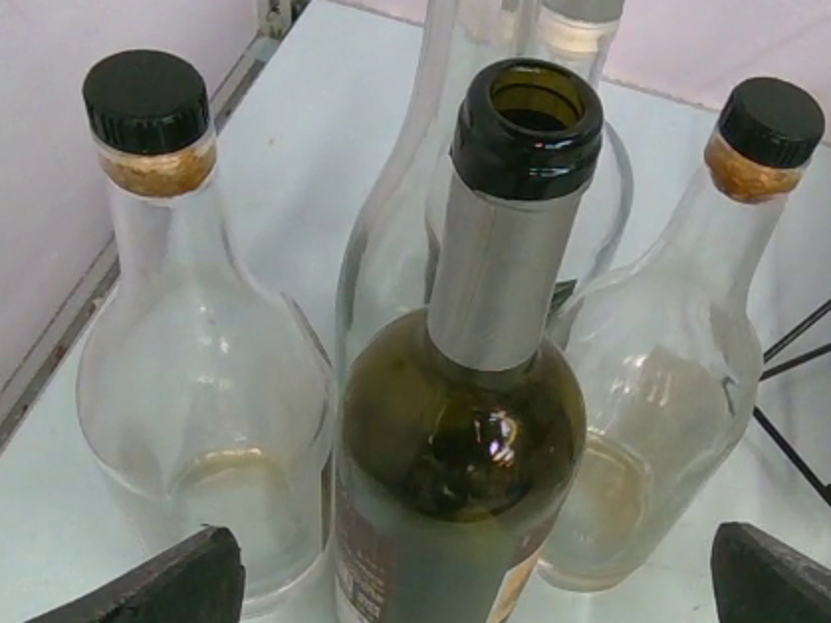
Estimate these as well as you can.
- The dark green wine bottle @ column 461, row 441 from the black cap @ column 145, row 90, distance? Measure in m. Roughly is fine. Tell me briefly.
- Somewhere around 0.11 m.
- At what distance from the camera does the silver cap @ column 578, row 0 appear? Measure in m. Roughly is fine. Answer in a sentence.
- The camera is 0.30 m from the silver cap @ column 578, row 0.
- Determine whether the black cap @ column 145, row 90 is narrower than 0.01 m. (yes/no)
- No.
